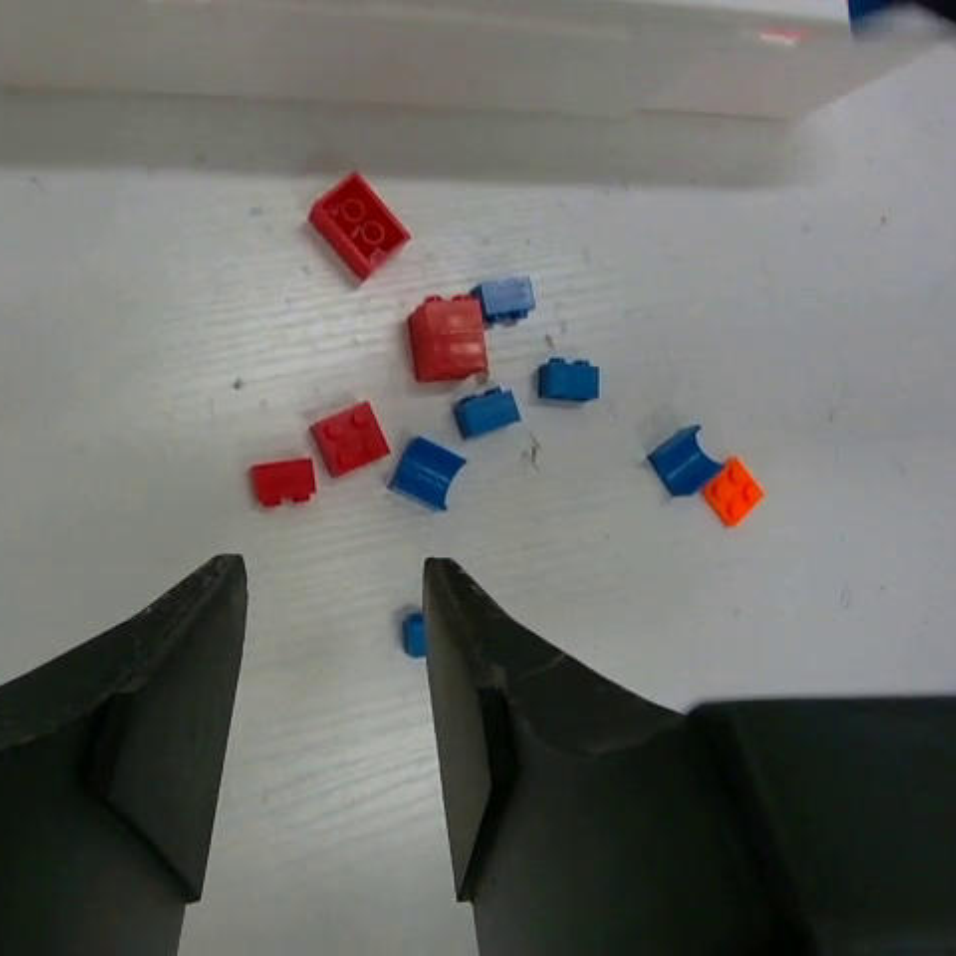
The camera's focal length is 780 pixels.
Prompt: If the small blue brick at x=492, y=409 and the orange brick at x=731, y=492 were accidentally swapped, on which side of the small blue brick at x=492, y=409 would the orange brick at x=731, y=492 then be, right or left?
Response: left

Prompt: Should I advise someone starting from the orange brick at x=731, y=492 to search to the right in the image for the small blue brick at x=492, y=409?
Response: no

